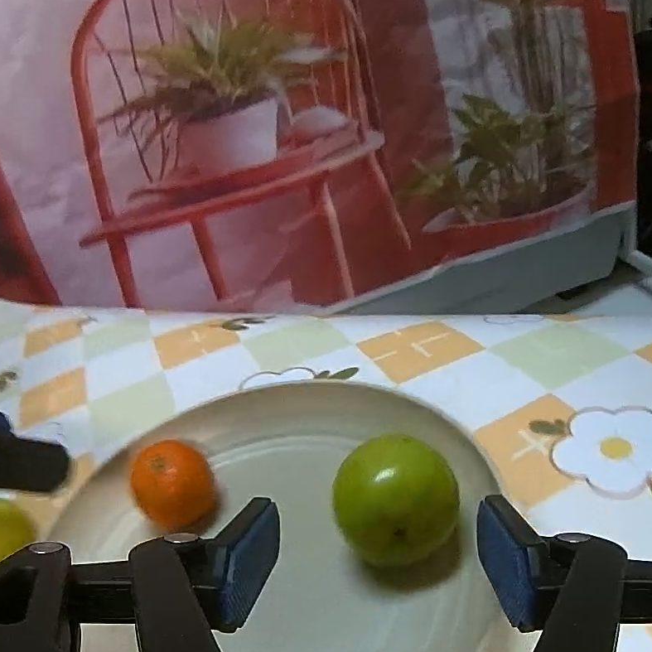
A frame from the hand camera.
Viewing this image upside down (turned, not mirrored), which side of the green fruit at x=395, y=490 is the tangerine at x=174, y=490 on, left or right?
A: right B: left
A
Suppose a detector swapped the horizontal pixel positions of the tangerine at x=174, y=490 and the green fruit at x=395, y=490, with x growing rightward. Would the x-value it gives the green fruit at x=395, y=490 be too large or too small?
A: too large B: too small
B
